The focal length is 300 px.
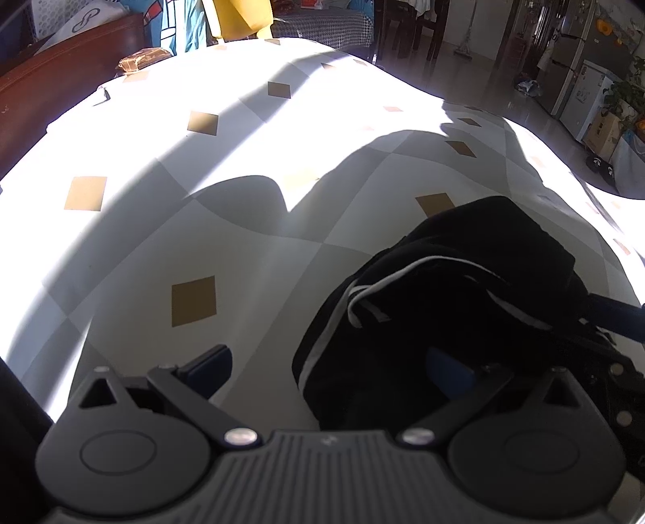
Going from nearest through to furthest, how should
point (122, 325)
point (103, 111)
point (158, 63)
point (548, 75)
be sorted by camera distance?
point (122, 325) < point (103, 111) < point (158, 63) < point (548, 75)

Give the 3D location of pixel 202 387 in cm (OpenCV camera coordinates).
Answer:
(-5.0, 4.3, 10.6)

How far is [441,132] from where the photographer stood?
17.03 inches

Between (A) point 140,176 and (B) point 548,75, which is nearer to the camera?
(A) point 140,176

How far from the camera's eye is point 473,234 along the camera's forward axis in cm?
15.8

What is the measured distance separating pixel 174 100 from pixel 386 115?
39.5 centimetres

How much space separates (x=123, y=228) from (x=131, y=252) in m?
0.027

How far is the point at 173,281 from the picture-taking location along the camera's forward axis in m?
0.255

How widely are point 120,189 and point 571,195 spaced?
29.42 inches

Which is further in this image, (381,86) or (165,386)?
(381,86)

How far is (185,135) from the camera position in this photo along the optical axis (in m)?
0.324

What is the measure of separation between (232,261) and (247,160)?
15.8 centimetres

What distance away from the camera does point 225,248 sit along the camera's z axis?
0.285m

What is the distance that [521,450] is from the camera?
4.8cm

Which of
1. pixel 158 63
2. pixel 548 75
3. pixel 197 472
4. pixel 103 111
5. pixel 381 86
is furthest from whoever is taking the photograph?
pixel 548 75

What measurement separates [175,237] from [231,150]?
0.496 ft

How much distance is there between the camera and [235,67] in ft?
1.408

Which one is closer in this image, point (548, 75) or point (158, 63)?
point (158, 63)

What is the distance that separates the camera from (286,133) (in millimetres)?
409

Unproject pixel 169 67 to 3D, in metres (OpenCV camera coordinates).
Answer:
(-0.267, -0.351, 0.356)

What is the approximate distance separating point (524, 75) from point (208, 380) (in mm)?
4083

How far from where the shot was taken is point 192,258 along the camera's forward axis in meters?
0.273

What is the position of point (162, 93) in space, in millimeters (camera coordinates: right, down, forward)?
(-245, -270, 329)
